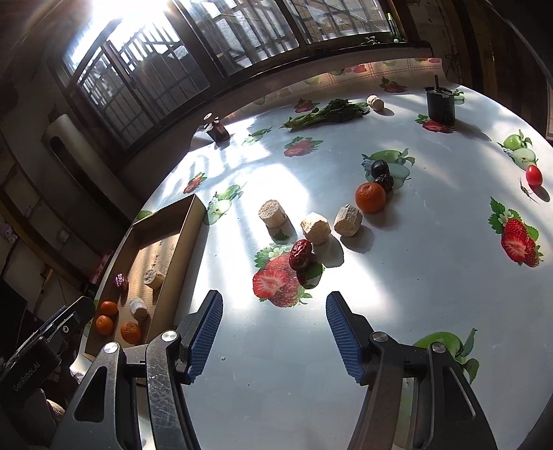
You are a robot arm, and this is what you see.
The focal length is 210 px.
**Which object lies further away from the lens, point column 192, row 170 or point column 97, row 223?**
point column 97, row 223

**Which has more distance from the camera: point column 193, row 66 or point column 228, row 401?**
point column 193, row 66

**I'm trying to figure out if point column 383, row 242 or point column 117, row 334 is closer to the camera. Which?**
point column 383, row 242

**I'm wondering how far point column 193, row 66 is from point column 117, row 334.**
1.664 m

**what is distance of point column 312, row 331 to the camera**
0.160 m

